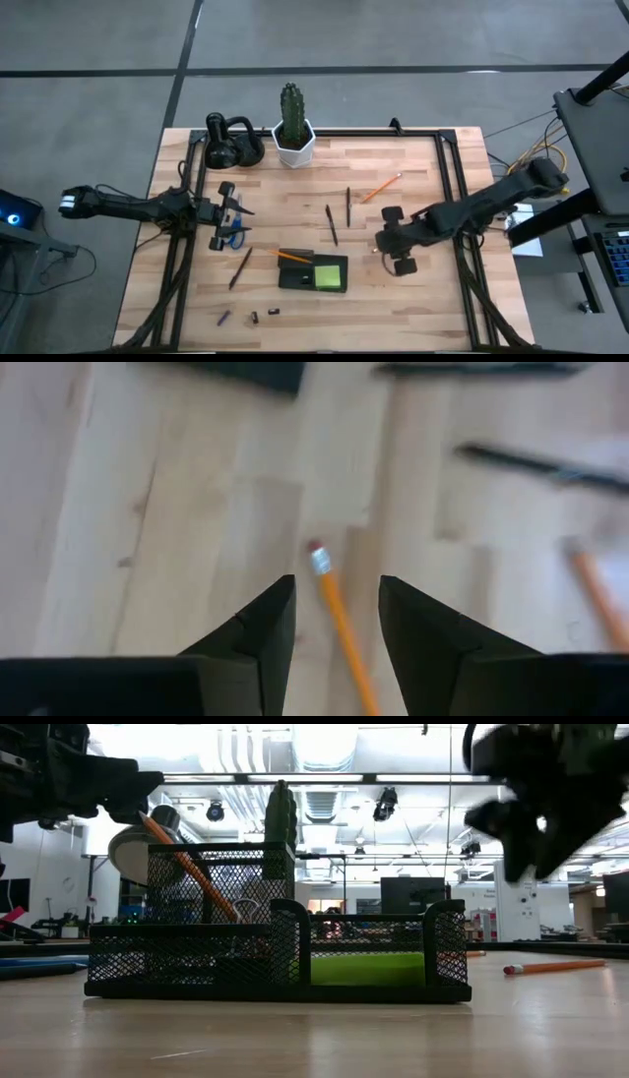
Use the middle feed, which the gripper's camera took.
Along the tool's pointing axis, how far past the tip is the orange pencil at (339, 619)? About 6.8 centimetres
